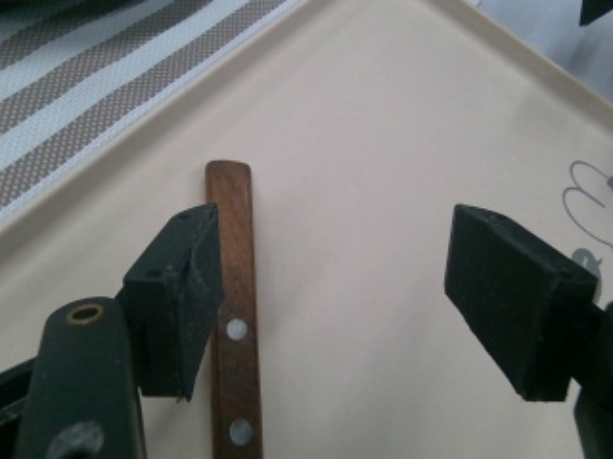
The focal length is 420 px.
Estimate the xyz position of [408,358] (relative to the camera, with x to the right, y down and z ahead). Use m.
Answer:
(0.036, 0.046, 0.148)

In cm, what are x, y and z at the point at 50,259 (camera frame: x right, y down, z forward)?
(-7.9, 0.9, 12.5)

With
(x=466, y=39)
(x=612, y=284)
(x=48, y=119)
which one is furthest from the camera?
(x=466, y=39)

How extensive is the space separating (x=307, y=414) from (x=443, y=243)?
89 mm

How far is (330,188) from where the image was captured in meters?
0.170

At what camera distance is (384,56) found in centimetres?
21.7

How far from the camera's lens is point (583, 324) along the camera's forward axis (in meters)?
0.070

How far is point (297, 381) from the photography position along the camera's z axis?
0.437 ft

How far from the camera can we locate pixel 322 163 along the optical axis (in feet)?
0.572

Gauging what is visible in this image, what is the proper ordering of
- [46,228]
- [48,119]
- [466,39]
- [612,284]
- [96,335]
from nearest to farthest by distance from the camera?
[96,335] < [46,228] < [48,119] < [612,284] < [466,39]

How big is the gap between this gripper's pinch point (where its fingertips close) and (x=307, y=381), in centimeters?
5.2

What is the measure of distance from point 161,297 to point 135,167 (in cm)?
9.5

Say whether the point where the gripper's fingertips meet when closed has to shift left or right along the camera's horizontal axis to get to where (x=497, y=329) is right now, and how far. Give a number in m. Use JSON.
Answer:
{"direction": "right", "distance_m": 0.031}

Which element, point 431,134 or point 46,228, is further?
point 431,134

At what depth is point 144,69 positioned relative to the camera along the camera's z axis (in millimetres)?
172

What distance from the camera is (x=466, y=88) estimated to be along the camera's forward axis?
22.7 centimetres

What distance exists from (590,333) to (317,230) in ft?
0.334

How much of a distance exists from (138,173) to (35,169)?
34 millimetres

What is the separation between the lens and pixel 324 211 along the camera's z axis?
164mm

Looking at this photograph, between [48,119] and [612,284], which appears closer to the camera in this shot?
[48,119]

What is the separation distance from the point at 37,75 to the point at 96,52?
0.083 ft

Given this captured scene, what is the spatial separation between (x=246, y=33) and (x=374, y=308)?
0.469 feet

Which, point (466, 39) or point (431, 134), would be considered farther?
point (466, 39)

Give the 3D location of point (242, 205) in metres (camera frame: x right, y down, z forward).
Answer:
(-0.022, -0.008, 0.139)

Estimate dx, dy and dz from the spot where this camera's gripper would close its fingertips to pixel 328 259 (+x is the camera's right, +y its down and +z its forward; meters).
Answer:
(0.002, 0.009, 0.044)

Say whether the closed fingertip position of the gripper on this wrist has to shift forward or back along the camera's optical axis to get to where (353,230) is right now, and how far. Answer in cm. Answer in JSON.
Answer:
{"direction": "forward", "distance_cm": 5.3}

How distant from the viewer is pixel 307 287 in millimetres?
148
